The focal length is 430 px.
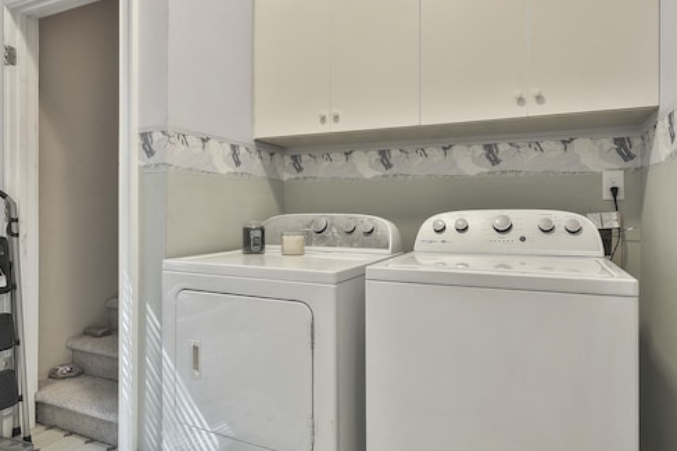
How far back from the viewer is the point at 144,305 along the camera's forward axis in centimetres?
173

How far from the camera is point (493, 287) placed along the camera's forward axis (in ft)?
3.69

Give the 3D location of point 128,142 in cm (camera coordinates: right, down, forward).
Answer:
(-84, -33, 172)

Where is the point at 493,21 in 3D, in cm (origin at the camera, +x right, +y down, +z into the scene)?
(59, -78, 160)

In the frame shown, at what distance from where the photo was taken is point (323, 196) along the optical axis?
2306 millimetres

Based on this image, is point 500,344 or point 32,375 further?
point 32,375

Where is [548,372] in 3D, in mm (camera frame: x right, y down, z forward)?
(527, 367, 1070)

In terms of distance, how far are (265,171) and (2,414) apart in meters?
1.70

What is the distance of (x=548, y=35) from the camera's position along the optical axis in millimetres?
1526

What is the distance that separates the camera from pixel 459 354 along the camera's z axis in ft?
3.80

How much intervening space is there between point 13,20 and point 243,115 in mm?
1213

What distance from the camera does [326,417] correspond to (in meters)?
1.32

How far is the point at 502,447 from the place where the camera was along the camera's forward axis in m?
1.12

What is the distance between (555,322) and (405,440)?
538 millimetres

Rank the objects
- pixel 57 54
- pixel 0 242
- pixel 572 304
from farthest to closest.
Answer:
pixel 57 54 > pixel 0 242 > pixel 572 304

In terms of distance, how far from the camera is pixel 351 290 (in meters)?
1.40

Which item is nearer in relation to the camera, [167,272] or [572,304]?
[572,304]

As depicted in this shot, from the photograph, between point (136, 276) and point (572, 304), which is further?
point (136, 276)

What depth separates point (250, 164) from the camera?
2117 mm

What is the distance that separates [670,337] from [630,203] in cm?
63

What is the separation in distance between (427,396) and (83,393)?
1935 millimetres

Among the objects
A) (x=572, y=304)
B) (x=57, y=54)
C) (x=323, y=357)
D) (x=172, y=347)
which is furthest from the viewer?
(x=57, y=54)

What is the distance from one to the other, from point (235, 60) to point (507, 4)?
46.7 inches
